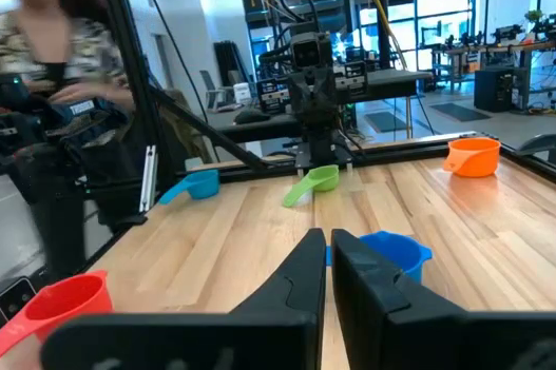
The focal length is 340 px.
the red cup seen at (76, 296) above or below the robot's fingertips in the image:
Below.
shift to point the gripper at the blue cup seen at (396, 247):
Right 95 mm, then down 140 mm.
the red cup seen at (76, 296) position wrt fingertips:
Left 255 mm, then down 194 mm, then forward 210 mm.
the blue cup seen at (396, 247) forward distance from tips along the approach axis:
227 mm.
